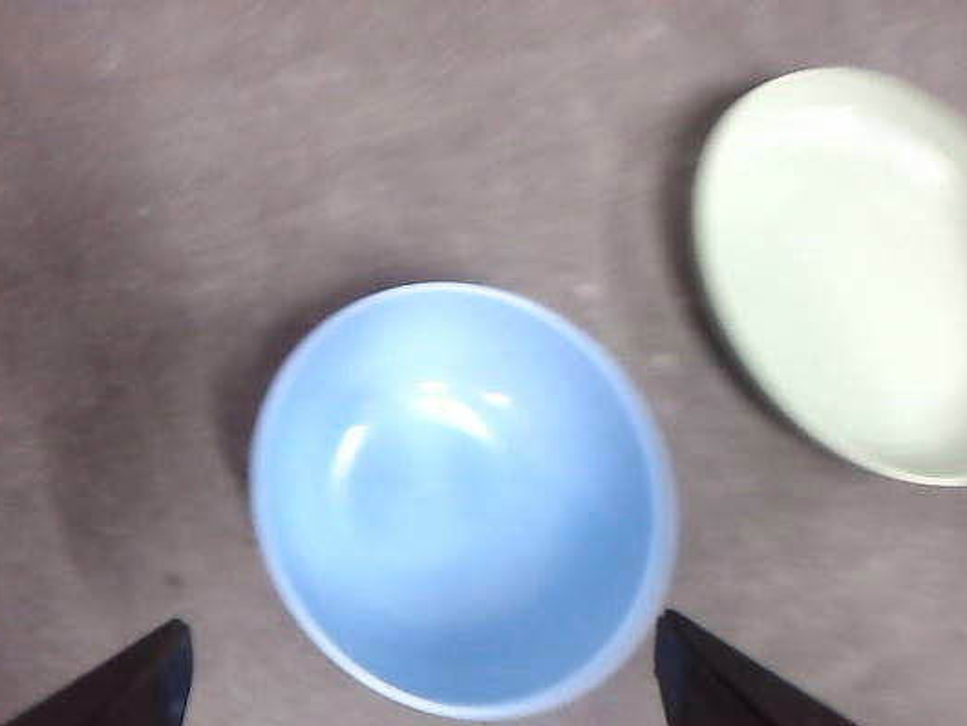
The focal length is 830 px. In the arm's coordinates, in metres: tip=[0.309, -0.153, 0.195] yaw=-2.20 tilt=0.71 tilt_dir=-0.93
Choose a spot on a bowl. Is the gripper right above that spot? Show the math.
Bowl: pixel (463, 512)
Where the gripper would land: (306, 679)
Offset right in the image ≈ 0.054 m
Offset up in the image ≈ 0.058 m
Image right, in the arm's axes = (cos(yaw), sin(yaw)) = (cos(-2.20), sin(-2.20)) = (-0.589, -0.808)
Image up, in the arm's axes = (-sin(yaw), cos(yaw)) = (0.808, -0.589)
Move = offset right · image right + offset up · image up = 0.054 · (-0.589, -0.808) + 0.058 · (0.808, -0.589) = (0.015, -0.078) m
Target = tip + move = (0.309, -0.153) + (0.015, -0.078) = (0.324, -0.231) m
Distance to move = √(0.015² + (-0.078)²) = 0.079 m
Lined up (within 0.02 m)? 0.079 ≥ 0.02, so no
